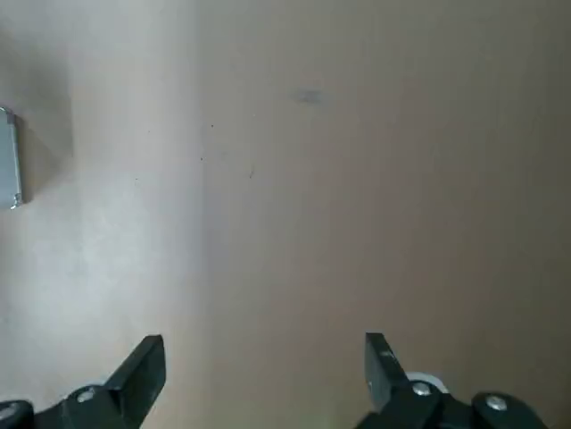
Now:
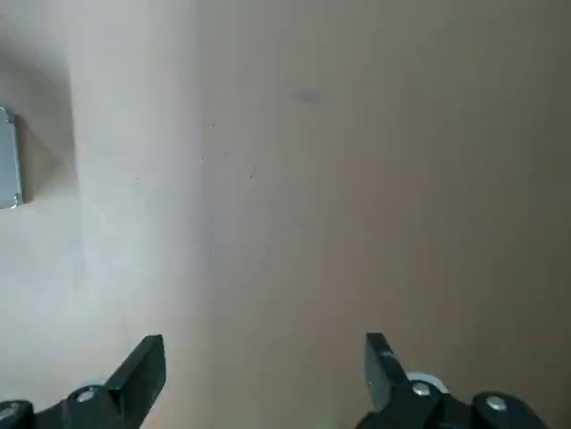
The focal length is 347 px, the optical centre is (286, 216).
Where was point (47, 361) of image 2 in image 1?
[47, 361]
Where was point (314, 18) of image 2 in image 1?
[312, 18]
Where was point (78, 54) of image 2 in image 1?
[78, 54]
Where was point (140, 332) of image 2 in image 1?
[139, 332]
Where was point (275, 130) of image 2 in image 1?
[273, 131]
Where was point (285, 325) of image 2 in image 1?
[284, 325]
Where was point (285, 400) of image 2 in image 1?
[284, 400]
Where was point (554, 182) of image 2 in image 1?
[552, 182]
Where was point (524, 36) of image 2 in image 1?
[522, 36]
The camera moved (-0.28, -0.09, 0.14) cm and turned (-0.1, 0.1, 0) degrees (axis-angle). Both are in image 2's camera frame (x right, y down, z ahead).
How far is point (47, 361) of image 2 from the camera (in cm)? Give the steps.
Same point in image 1: (47, 361)
Lens distortion: small
Without the rotation = (47, 361) rotated by (0.1, -0.1, 0) degrees = (46, 360)
Parallax in x = 46 - 47 = -1 px, too small to triangulate
Depth by eye ≈ 64.1 cm
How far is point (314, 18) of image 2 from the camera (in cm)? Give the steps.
Same point in image 1: (312, 18)
Lens distortion: small
Without the rotation = (312, 18) rotated by (0.1, -0.1, 0) degrees = (311, 17)
Parallax in x = 311 - 314 = -3 px, too small to triangulate
Depth by eye ≈ 52.6 cm
